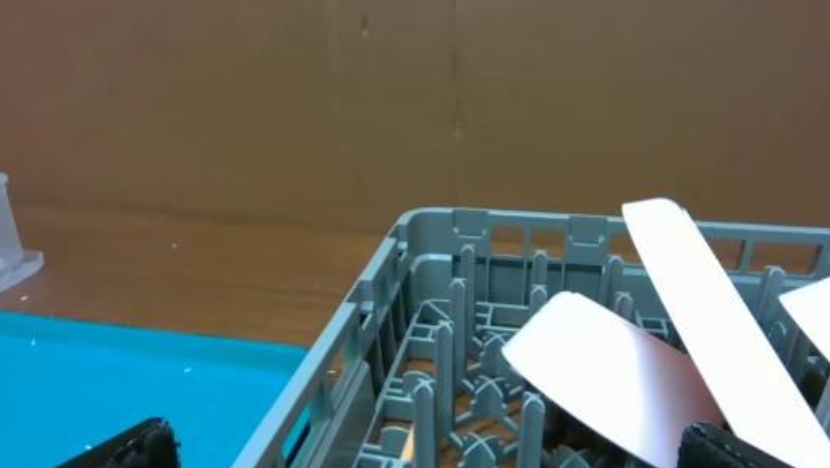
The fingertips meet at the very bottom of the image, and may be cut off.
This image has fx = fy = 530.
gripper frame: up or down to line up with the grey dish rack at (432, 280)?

down

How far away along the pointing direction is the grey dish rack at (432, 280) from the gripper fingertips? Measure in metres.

0.337 m

